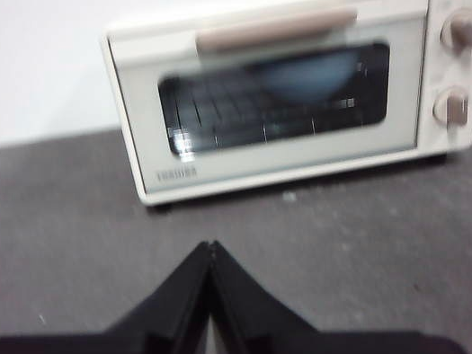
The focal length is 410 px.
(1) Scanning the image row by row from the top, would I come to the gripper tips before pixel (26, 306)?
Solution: yes
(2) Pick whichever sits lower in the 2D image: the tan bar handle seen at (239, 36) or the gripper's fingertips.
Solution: the gripper's fingertips
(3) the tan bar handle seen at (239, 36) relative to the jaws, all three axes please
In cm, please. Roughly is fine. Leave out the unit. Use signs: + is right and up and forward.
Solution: +2, +6, +25
